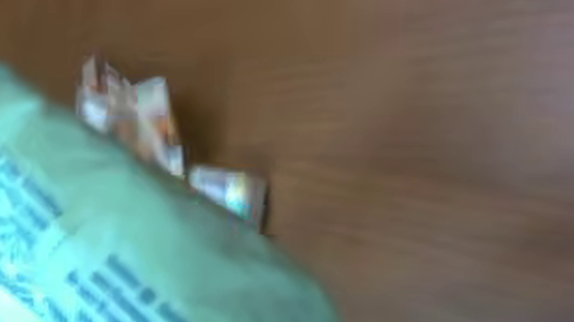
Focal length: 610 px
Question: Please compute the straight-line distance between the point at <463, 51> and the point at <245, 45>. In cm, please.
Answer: I'd say 13.1 cm.

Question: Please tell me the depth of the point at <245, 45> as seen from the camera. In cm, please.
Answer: It's about 40.2 cm away.

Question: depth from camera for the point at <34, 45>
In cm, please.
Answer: It's 48.9 cm away.

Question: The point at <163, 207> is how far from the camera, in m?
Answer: It's 0.081 m away.

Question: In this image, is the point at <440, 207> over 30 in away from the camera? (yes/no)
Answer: No.

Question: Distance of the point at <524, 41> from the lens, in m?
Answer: Approximately 0.335 m.

